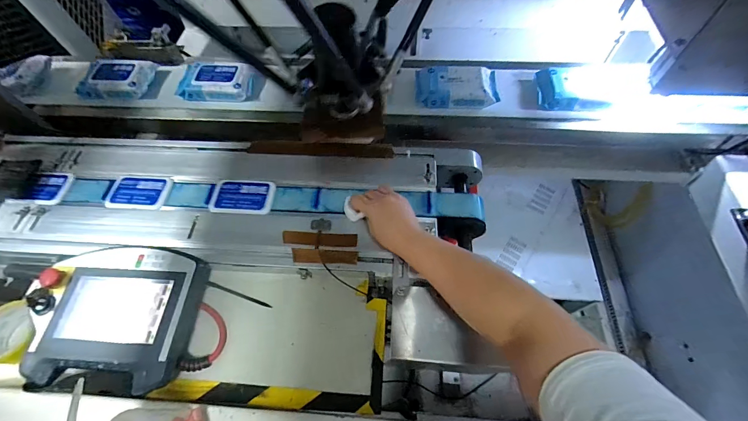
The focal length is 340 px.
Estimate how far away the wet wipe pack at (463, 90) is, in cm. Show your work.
Edges: (415, 88), (496, 88)
Real size ≈ 18.8 cm
Size in the image = 496 − 415 = 81 px
Distance = focal length × real size / size in the image = 340 × 18.8 / 81 = 78.9 cm
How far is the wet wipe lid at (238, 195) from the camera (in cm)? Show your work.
Edges: (211, 196), (273, 198)
Real size ≈ 11.4 cm
Size in the image = √((273 − 211)² + (198 − 196)²) = 62 px
Distance = focal length × real size / size in the image = 340 × 11.4 / 62 = 62.5 cm
